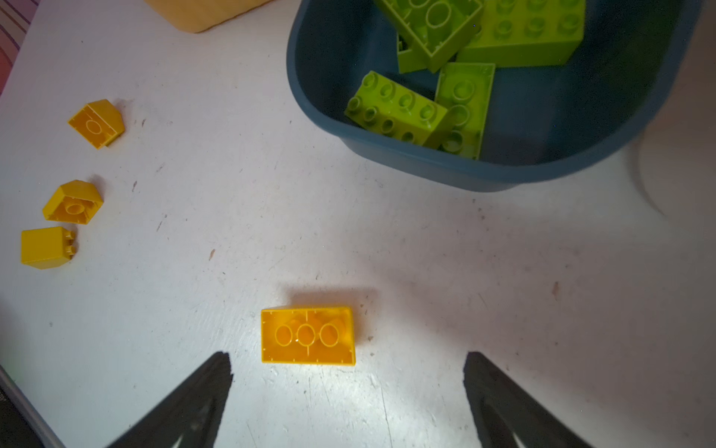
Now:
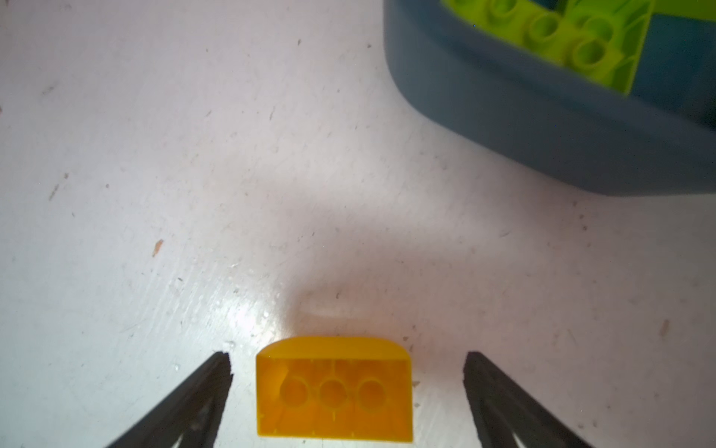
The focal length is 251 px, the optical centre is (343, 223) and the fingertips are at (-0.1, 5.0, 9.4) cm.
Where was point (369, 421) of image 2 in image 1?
[327, 352]
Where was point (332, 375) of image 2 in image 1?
[305, 322]
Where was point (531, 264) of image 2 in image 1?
[446, 246]
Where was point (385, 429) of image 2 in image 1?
[337, 356]
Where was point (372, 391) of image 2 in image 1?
[329, 332]
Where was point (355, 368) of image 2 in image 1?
[319, 317]
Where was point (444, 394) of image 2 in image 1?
[390, 345]
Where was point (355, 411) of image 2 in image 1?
[319, 345]
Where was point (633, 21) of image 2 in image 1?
[485, 80]
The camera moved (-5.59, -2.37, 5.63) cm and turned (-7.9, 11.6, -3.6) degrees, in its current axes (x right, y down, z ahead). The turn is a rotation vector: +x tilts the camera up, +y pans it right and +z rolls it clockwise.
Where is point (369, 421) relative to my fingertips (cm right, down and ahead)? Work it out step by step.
Match in image 1: (327, 352)
Lens distortion: small
With the camera's turn undone = (327, 352) rotated by (7.9, -11.6, 3.6) degrees = (270, 312)
Shift in y = 312 − 421 = -109 px
Pixels from centre = 312 − 223 = 89 px
Depth = (focal length × move down − pixels from centre × move ahead) ÷ shift = (251 × (-2.37) − 89 × 5.63) ÷ (-109) = (-594.87 − 501.07) ÷ (-109) = -1095.94 ÷ (-109) = 10.1 cm
Right of the camera ≈ 1.0 cm
Down from the camera ≈ 7.5 cm
Offset = (right, down, depth) − fingertips = (1.0, 7.5, 10.1) − (-0.1, 5.0, 9.4) = (1.1, 2.5, 0.7) cm
Between the fingers? no
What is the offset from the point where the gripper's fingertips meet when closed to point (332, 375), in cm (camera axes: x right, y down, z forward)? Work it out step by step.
Match in image 1: (305, 322)
Lens distortion: small
With the camera's turn undone = (305, 322) rotated by (7.9, -11.6, 3.6) degrees = (248, 284)
Shift in y = 284 − 375 = -91 px
Pixels from centre = 284 − 223 = 61 px
Depth = (focal length × move down − pixels from centre × move ahead) ÷ shift = (251 × (-2.37) − 61 × 5.63) ÷ (-91) = (-594.87 − 343.43) ÷ (-91) = -938.3 ÷ (-91) = 10.3 cm
Right of the camera ≈ -0.5 cm
Down from the camera ≈ 5.8 cm
Offset = (right, down, depth) − fingertips = (-0.5, 5.8, 10.3) − (-0.1, 5.0, 9.4) = (-0.4, 0.8, 0.9) cm
Between the fingers? maybe
